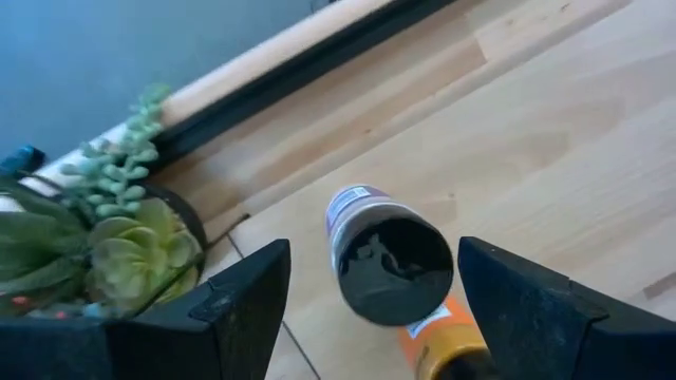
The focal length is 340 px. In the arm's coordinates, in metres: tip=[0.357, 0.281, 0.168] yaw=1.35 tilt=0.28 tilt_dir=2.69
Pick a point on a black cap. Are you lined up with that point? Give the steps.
Black cap: at (393, 263)
Spot straight below the gripper: (365, 241)
Gap right in the image ~ 0.010 m
Gap up in the image ~ -0.008 m
Image right, in the arm's axes = (cos(yaw), sin(yaw)) = (cos(1.35), sin(1.35)) = (0.219, 0.976)
Image up, in the arm's axes = (-sin(yaw), cos(yaw)) = (-0.976, 0.219)
Move = gap right * image right + gap up * image up = 0.010 * (0.219, 0.976) + (-0.008) * (-0.976, 0.219) = (0.010, 0.008) m
Goal = tip + move = (0.357, 0.281) + (0.010, 0.008) = (0.367, 0.289) m
Distance to move = sqrt(0.010**2 + 0.008**2) = 0.013 m
Lined up (within 0.02 m)? 0.013 < 0.02, so yes
